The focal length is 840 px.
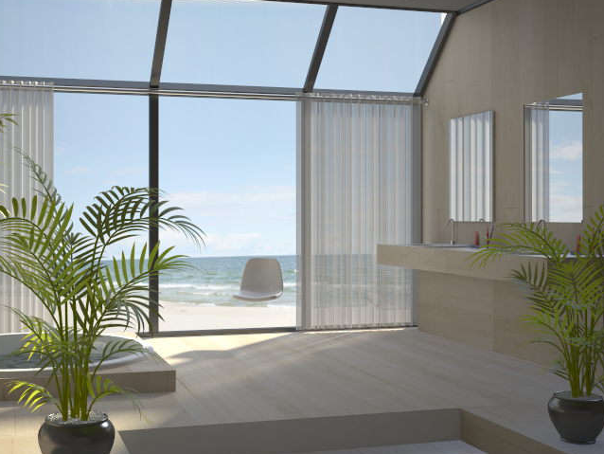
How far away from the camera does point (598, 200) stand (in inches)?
220

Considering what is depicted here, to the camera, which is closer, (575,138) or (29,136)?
(575,138)

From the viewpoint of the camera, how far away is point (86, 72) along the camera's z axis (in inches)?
660

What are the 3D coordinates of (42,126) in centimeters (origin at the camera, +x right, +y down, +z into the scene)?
(-208, -80, 656)

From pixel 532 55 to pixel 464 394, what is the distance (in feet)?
8.77

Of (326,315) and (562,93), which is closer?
(562,93)

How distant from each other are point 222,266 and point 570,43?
1235 centimetres

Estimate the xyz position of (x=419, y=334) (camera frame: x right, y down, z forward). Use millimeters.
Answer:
(1014, 926, 7397)

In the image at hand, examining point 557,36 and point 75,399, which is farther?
point 557,36

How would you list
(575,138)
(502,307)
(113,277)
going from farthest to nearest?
(113,277), (502,307), (575,138)

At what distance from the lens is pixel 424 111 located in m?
7.78

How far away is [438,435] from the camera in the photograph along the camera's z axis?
455 cm

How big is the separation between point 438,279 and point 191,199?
10713 millimetres

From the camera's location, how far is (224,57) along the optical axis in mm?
17459

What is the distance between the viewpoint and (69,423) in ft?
10.4

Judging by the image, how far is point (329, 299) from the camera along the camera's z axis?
7442 mm

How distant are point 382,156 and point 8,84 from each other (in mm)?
3295

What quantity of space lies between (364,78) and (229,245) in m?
4.50

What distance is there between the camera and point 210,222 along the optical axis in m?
17.5

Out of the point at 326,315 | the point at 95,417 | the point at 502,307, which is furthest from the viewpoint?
the point at 326,315

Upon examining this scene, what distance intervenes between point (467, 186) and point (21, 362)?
379 centimetres

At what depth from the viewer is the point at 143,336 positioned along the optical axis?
6978 millimetres

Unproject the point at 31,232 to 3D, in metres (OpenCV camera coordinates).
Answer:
(-0.95, 0.02, 2.88)
